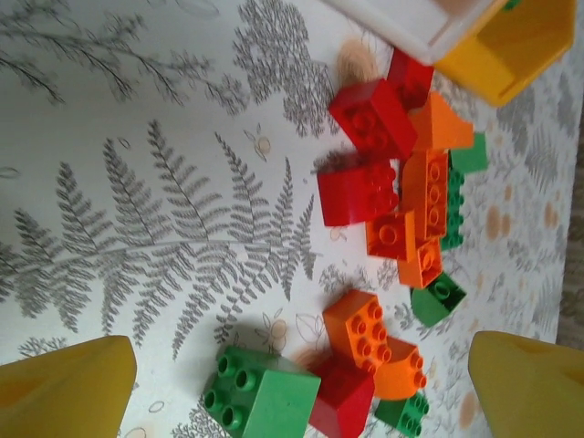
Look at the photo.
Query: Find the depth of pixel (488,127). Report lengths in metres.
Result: 0.370 m
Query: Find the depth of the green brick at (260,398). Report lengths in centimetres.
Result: 15.0 cm
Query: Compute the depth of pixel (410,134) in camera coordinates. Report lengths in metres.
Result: 0.215 m
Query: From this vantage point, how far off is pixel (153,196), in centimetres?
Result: 14.7 cm
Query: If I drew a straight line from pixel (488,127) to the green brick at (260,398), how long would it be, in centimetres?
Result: 35.4 cm
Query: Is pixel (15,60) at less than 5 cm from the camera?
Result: No
